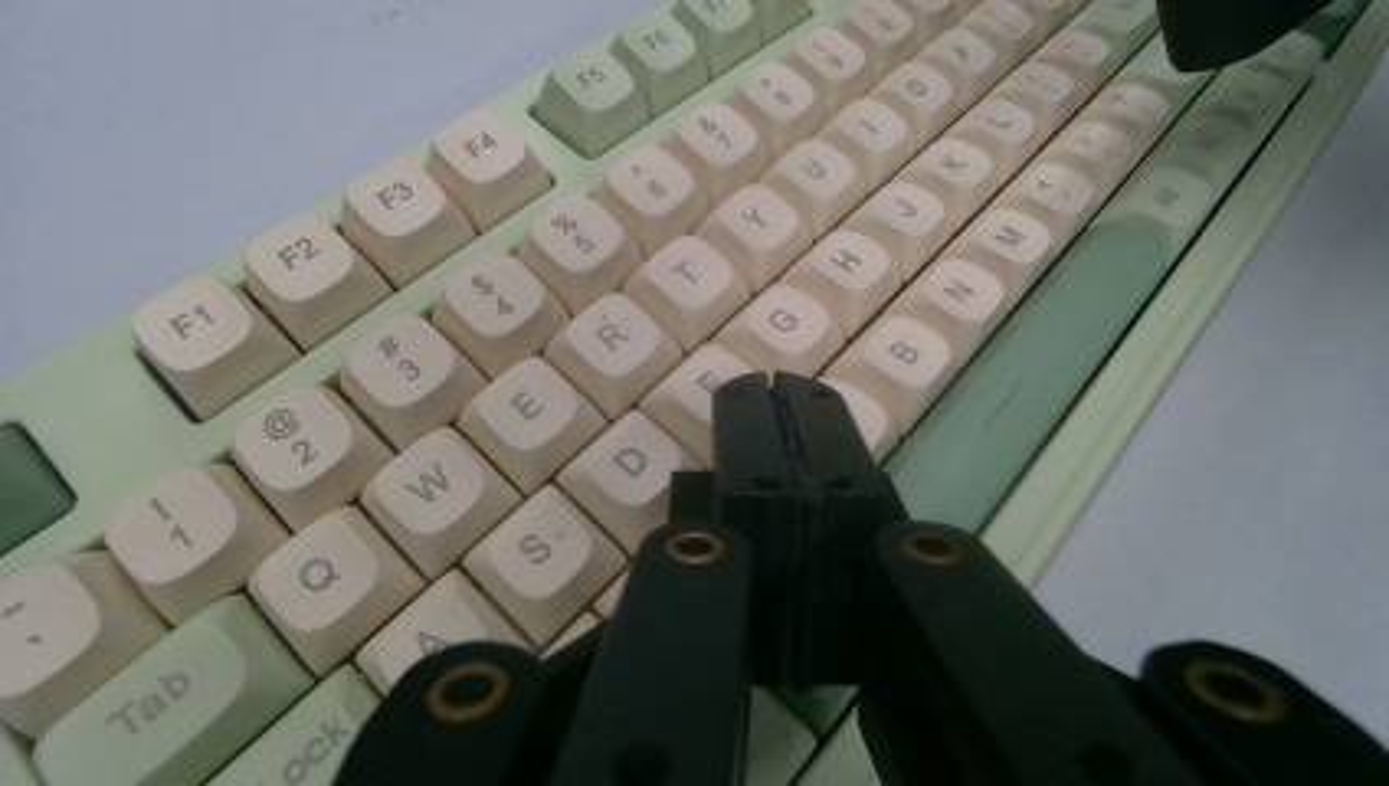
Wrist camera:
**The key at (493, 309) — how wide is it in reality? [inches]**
0.7 inches

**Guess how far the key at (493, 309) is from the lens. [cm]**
11.9 centimeters

